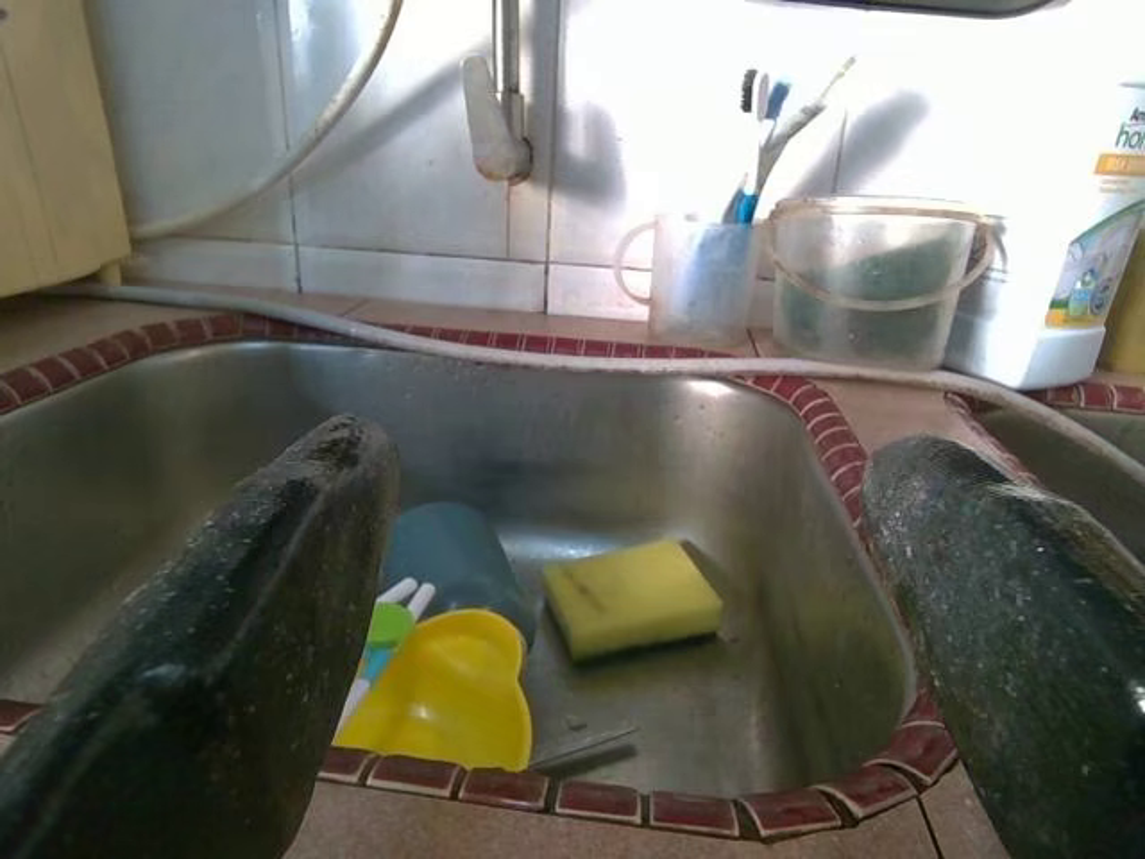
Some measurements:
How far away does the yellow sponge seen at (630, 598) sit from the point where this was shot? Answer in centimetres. 43.0 centimetres.
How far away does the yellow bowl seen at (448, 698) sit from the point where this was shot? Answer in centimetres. 29.7 centimetres.
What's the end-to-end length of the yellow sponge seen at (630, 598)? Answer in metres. 0.093 metres.
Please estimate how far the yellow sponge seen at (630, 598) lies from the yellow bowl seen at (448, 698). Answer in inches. 6.2 inches.
